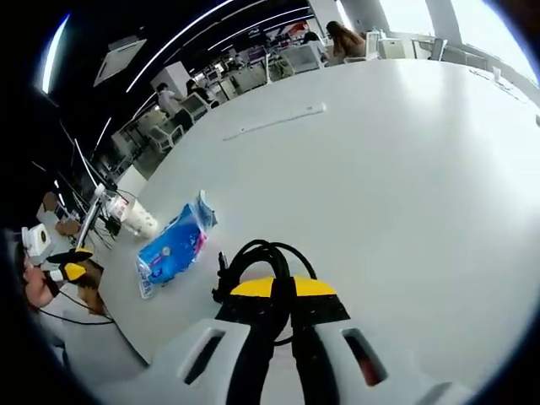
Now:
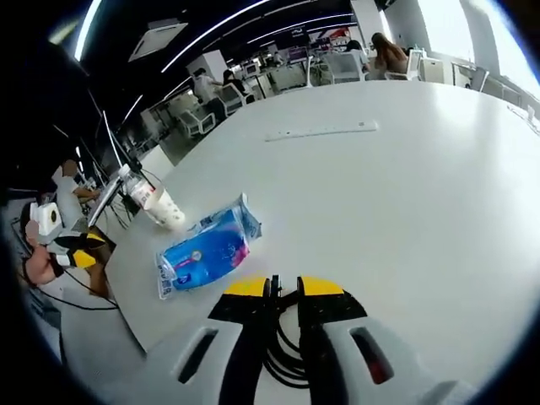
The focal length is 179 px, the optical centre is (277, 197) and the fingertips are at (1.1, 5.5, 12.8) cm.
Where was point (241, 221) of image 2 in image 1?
[198, 213]
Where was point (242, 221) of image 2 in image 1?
[199, 213]
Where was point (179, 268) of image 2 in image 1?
[153, 265]
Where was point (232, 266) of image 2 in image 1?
[194, 253]
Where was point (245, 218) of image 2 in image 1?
[202, 211]
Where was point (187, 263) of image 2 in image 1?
[159, 259]
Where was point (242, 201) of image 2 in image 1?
[200, 196]
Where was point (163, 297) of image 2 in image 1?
[145, 296]
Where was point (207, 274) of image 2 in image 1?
[176, 265]
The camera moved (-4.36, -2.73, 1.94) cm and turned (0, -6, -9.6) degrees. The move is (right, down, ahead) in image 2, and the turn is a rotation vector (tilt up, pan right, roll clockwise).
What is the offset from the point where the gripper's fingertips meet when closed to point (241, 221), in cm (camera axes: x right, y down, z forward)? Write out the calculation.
Match in image 1: (198, 213)
Lens distortion: too large to triangulate
Depth by eye: about 24.6 cm
Right of the camera = (x - centre x) * depth / focal length = (241 - 277) * 24.6 / 179 = -4.9 cm
Down from the camera = (y - centre y) * depth / focal length = (221 - 197) * 24.6 / 179 = 3.3 cm
From the fingertips = (right, down, depth) - fingertips = (-4.9, 3.3, 24.6) - (1.1, 5.5, 12.8) = (-6.0, -2.2, 11.8) cm
Between the fingers? no
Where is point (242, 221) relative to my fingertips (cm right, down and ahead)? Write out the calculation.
Match in image 1: (199, 213)
Lens distortion: too large to triangulate
Depth by eye: about 25.6 cm
Right of the camera = (x - centre x) * depth / focal length = (242 - 277) * 25.6 / 179 = -5.0 cm
Down from the camera = (y - centre y) * depth / focal length = (221 - 197) * 25.6 / 179 = 3.4 cm
From the fingertips = (right, down, depth) - fingertips = (-5.0, 3.4, 25.6) - (1.1, 5.5, 12.8) = (-6.1, -2.1, 12.8) cm
Between the fingers? no
